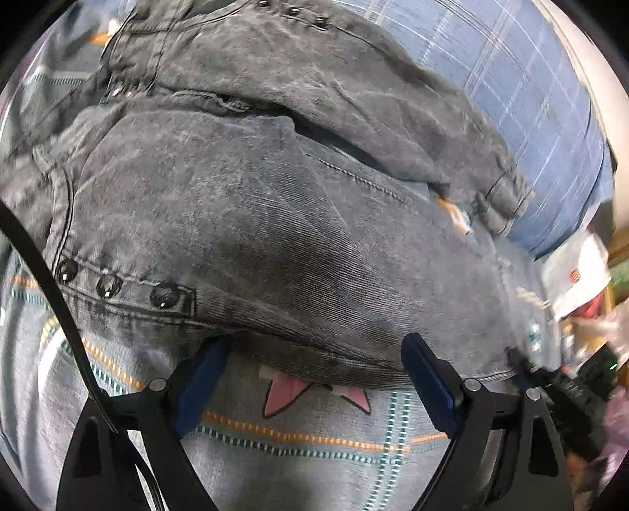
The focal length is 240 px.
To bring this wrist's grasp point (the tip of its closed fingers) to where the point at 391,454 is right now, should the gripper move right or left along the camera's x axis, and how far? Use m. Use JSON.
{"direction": "right", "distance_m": 0.047}

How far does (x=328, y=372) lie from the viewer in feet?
0.367

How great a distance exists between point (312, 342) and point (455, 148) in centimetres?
33.1

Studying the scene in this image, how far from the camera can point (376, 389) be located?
4.71 inches

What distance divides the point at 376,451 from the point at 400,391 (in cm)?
3.9

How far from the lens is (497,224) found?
0.936 feet

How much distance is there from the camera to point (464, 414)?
5.8 centimetres

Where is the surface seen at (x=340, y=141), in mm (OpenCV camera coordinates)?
(25, -112, 193)

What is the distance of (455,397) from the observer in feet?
0.209

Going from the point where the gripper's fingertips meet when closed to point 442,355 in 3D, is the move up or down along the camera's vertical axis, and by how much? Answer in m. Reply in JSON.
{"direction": "down", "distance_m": 0.023}

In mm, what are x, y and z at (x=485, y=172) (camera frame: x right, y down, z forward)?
(275, -153, 291)

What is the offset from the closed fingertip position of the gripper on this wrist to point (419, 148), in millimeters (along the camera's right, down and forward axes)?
(126, -177, 112)

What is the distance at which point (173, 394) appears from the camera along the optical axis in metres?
0.062

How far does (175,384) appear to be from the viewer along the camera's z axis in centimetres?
6.6

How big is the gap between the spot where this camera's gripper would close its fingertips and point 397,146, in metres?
0.204

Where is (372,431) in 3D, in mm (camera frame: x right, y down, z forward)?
(33, 91, 111)

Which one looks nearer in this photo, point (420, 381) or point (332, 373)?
point (420, 381)

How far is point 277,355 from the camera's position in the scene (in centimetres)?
10.8

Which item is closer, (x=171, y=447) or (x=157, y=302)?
(x=171, y=447)

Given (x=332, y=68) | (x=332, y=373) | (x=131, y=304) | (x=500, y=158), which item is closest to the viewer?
(x=131, y=304)

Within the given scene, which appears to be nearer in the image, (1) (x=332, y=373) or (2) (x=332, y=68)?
(1) (x=332, y=373)

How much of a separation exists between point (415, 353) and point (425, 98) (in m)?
0.297

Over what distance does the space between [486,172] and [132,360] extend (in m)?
0.460

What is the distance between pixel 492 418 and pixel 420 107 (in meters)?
0.323

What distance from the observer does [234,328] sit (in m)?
0.096

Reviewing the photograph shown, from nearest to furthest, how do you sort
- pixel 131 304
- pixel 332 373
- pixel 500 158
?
pixel 131 304 < pixel 332 373 < pixel 500 158

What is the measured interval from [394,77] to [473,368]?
0.308 meters
